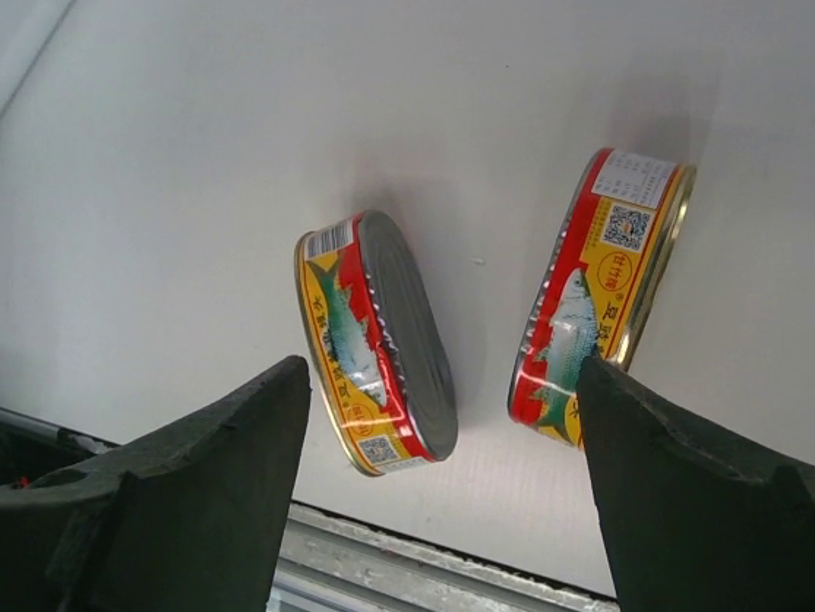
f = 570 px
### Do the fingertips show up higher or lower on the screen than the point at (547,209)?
The fingertips are lower in the image.

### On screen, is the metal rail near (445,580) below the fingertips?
Yes.

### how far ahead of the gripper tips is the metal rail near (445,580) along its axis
For the fingertips to be even with the metal rail near (445,580), the arm must advance 0.005 m.

